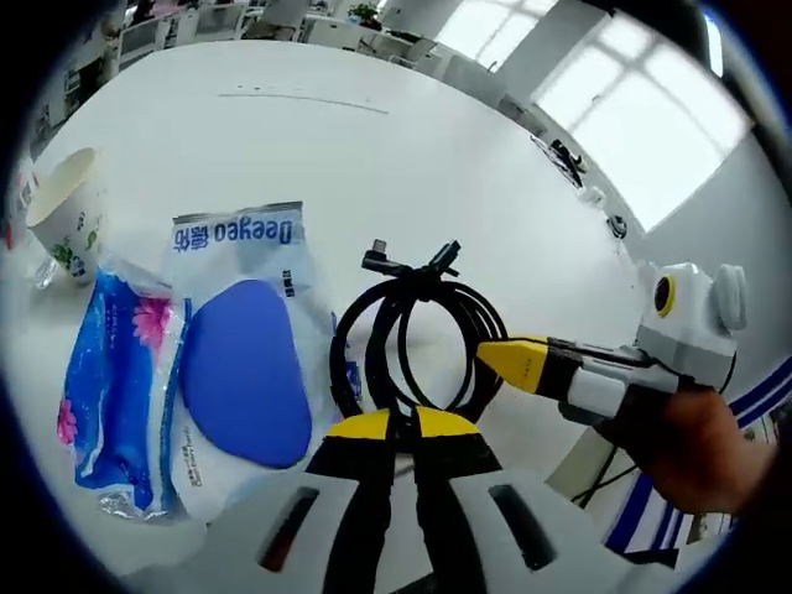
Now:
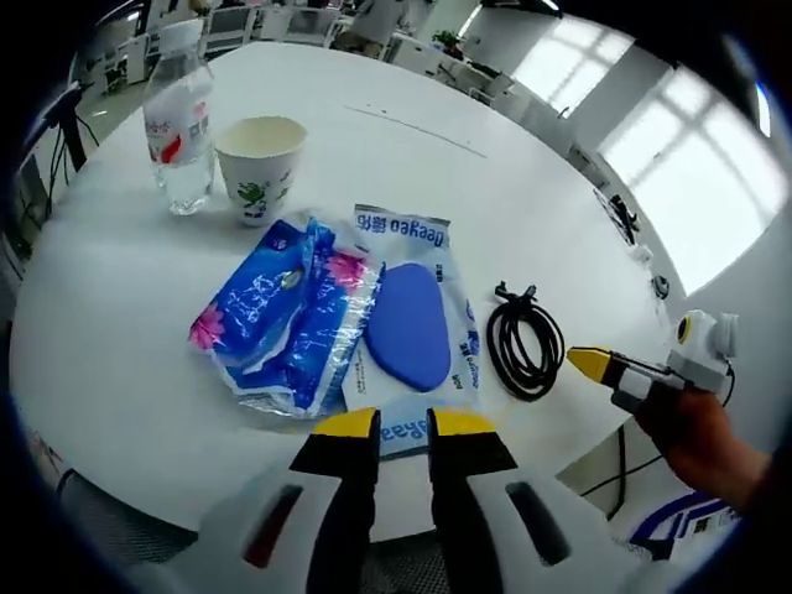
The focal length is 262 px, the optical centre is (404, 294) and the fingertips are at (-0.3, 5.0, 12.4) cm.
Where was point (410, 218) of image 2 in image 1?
[238, 215]
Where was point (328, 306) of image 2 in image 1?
[137, 375]
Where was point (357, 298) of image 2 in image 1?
[163, 358]
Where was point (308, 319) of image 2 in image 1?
[122, 398]
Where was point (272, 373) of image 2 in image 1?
[114, 467]
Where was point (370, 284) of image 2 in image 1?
[176, 334]
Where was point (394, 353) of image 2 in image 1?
[226, 423]
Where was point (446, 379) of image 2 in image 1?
[309, 444]
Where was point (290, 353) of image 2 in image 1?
[116, 444]
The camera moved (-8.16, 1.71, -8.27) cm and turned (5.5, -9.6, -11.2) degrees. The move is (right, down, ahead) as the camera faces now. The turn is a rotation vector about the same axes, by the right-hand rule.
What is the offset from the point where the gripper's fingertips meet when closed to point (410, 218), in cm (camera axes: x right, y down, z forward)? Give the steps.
Match in image 1: (238, 215)
Lens distortion: too large to triangulate
Estimated depth ≈ 25.0 cm
Right of the camera ≈ 0.6 cm
Down from the camera ≈ -7.5 cm
From the fingertips = (right, down, depth) - fingertips = (0.6, -7.5, 25.0) - (-0.3, 5.0, 12.4) = (0.9, -12.5, 12.6) cm
Between the fingers? no
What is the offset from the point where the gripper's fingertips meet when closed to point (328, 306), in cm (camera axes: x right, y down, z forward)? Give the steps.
Match in image 1: (137, 375)
Lens distortion: too large to triangulate
Estimated depth ≈ 18.0 cm
Right of the camera ≈ -5.4 cm
Down from the camera ≈ 0.8 cm
From the fingertips = (right, down, depth) - fingertips = (-5.4, 0.8, 18.0) - (-0.3, 5.0, 12.4) = (-5.1, -4.2, 5.6) cm
Between the fingers? no
